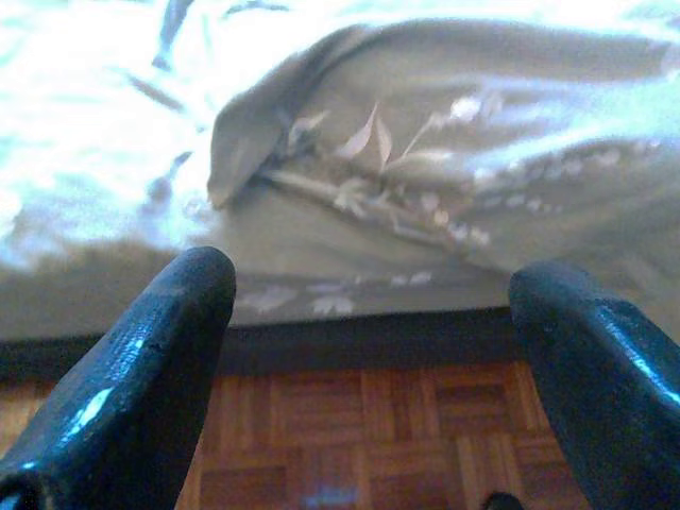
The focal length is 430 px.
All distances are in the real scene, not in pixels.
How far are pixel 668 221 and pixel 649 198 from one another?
0.074 ft

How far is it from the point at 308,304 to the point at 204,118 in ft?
0.652

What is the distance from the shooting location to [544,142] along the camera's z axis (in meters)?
0.264

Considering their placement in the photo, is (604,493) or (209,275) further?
(209,275)

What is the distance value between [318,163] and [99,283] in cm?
20.2

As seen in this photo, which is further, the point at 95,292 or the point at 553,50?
the point at 95,292

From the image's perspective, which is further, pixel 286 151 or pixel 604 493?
pixel 286 151

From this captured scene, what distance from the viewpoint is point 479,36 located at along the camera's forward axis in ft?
0.872

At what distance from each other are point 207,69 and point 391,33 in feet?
0.679

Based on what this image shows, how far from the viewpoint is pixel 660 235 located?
0.278 metres

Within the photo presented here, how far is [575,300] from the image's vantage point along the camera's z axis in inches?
3.06

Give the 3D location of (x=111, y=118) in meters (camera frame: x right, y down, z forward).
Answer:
(-0.189, -0.118, 0.356)

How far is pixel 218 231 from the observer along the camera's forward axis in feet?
1.104

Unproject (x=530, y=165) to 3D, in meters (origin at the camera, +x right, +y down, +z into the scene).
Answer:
(0.120, -0.059, 0.267)

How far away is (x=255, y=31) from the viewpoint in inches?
16.84

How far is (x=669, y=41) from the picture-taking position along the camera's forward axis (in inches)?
10.68

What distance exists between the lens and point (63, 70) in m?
0.372
